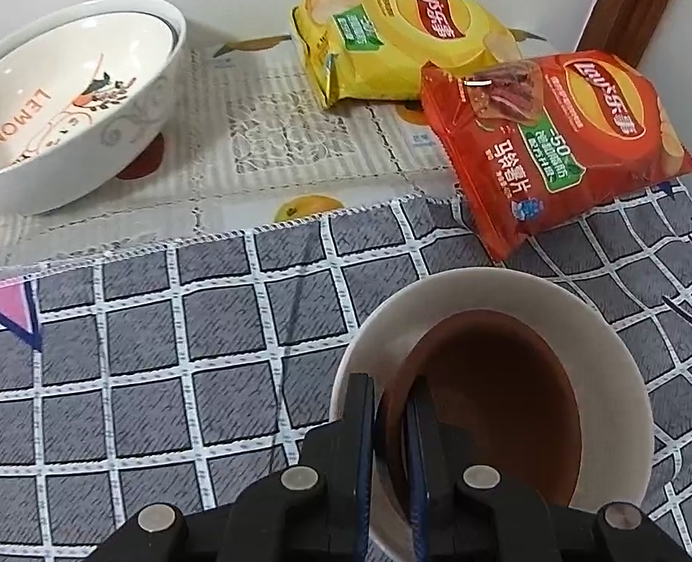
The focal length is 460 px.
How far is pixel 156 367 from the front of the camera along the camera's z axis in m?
0.203

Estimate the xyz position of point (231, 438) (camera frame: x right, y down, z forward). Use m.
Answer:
(-0.051, 0.068, 0.189)

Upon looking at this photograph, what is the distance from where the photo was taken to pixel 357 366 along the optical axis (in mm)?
153

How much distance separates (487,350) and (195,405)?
0.131 meters

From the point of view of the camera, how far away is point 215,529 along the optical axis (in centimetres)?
7.0

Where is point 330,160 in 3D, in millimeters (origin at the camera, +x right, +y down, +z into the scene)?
(-10, -75, 282)

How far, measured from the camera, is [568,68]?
25.1 centimetres

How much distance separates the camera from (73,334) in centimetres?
20.6

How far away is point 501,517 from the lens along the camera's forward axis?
0.066 metres

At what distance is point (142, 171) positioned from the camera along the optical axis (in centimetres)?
27.0

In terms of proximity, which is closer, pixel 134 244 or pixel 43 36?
pixel 134 244

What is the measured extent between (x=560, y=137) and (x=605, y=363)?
0.134m

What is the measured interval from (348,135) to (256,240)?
108 millimetres

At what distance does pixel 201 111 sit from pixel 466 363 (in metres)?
0.261

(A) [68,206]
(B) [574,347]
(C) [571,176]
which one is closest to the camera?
(B) [574,347]

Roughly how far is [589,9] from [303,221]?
44.7cm

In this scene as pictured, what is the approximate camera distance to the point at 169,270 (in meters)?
0.223

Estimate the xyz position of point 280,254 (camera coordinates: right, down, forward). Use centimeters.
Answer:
(-3.3, -1.3, 23.2)

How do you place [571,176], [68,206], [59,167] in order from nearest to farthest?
1. [59,167]
2. [571,176]
3. [68,206]

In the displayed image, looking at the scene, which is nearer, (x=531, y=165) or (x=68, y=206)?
(x=531, y=165)

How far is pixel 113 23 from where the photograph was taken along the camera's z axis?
0.917 ft

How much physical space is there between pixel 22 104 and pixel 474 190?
0.336 metres
